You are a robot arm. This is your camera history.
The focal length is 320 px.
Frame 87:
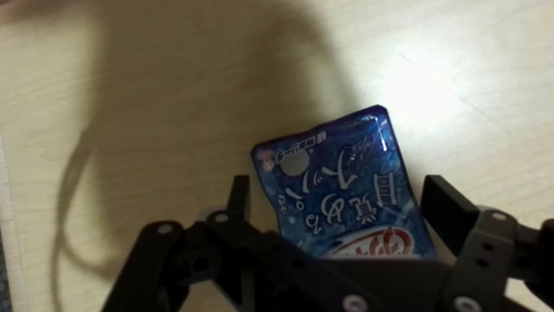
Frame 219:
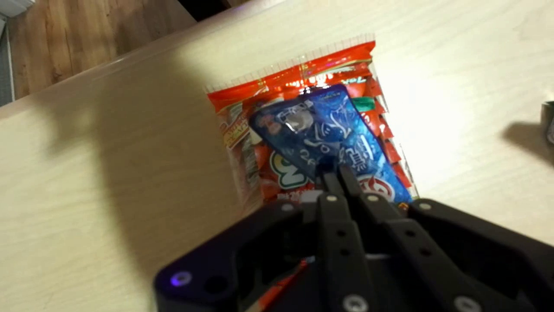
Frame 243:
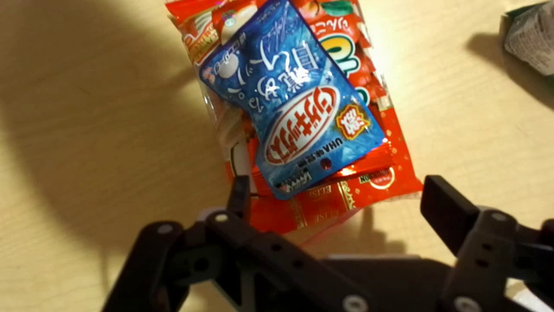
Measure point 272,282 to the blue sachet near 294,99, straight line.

14.9 cm

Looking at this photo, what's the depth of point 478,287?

7.4 cm

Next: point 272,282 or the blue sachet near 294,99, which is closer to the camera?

point 272,282

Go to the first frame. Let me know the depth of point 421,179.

18.3 cm

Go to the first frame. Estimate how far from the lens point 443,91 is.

18.4 cm

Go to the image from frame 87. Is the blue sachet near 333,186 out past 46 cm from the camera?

no

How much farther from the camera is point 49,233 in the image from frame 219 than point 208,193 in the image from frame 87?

13.4 cm

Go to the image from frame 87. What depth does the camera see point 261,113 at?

19.9 cm

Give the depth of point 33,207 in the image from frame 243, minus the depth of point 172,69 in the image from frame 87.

7.3 cm

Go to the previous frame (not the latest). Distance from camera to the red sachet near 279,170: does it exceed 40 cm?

no

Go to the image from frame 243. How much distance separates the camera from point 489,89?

25.8 cm

